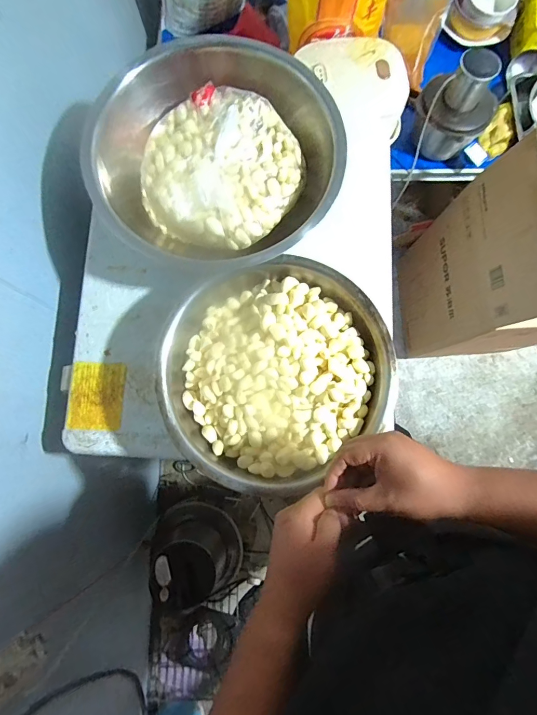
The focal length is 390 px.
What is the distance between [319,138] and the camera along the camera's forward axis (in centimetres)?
63.3

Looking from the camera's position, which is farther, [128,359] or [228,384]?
[128,359]

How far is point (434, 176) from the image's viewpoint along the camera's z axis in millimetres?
1042

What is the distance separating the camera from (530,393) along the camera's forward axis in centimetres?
147.8

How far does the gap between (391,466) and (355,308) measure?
25.1 centimetres

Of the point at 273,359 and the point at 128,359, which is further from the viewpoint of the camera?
the point at 128,359

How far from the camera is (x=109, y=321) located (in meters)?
0.636

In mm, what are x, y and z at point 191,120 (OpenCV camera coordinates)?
(-118, -363, 595)

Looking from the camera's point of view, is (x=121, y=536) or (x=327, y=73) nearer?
(x=327, y=73)

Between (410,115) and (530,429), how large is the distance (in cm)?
117.4

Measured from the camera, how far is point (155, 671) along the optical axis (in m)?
1.282

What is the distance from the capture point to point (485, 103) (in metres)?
0.917

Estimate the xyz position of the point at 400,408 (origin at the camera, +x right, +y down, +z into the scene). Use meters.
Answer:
(0.491, 0.191, 1.452)

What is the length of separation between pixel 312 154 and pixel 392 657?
684mm

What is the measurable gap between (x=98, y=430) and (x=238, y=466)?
232 millimetres

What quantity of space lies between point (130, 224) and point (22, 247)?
171 mm

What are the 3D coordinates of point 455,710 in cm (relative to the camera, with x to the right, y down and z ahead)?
(13.1, 24.8, 27.3)

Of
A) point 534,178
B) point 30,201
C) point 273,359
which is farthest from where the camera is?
point 534,178

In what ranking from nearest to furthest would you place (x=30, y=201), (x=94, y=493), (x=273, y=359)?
(x=273, y=359) → (x=30, y=201) → (x=94, y=493)

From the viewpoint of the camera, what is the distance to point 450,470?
0.363 m

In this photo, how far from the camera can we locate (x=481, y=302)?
959mm

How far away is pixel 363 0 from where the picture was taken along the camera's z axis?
79.6 cm

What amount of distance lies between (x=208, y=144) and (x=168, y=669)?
1535 mm
